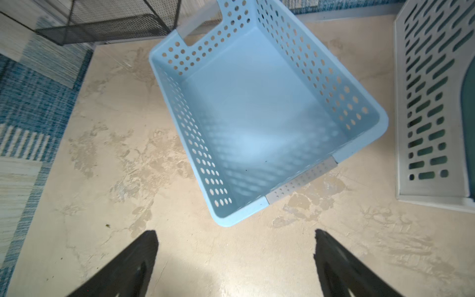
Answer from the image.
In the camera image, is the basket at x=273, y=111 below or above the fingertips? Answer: Above.
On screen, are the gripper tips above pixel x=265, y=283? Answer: Yes.
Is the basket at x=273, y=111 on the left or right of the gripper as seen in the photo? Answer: Right.
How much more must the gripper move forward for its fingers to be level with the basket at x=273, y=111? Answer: 0.226 meters.
